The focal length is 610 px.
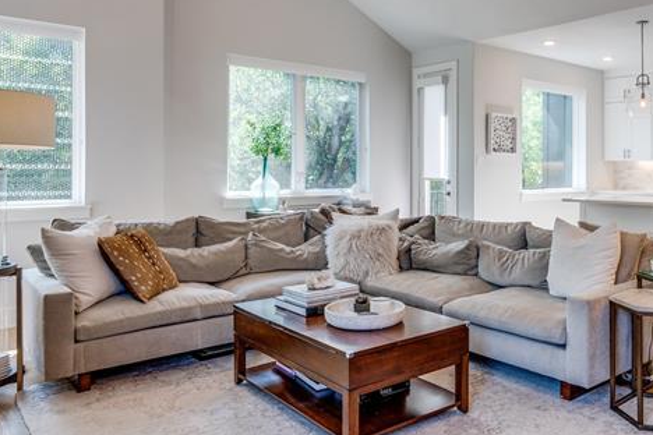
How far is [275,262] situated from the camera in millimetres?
4557

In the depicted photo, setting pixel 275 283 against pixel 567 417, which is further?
pixel 275 283

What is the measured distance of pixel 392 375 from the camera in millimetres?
2676

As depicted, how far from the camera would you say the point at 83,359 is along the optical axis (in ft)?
11.6

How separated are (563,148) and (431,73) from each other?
2.18m

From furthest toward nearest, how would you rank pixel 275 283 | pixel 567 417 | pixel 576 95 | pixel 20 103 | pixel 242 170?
pixel 576 95 > pixel 242 170 > pixel 275 283 > pixel 20 103 > pixel 567 417

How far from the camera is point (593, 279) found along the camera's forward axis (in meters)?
3.03

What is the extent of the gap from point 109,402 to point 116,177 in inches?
91.9

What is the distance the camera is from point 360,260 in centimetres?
433

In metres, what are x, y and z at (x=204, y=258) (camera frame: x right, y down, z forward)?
(-0.77, 0.26, 4.33)

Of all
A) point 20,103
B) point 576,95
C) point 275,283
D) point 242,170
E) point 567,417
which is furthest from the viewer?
point 576,95

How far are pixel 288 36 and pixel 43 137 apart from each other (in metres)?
3.14

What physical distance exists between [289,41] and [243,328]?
3.60 meters

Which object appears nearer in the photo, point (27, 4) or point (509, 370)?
point (509, 370)

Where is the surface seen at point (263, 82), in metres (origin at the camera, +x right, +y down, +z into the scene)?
(-0.57, -1.33, 6.08)

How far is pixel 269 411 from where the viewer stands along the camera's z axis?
3.11 metres

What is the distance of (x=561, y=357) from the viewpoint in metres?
2.95

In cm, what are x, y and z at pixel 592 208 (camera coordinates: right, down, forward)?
(269, -9, 575)

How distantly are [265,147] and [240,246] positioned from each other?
167 cm

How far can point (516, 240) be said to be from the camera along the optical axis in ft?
13.0

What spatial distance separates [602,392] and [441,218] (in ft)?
6.33

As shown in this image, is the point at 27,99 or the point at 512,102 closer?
the point at 27,99

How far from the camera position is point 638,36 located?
18.5 feet
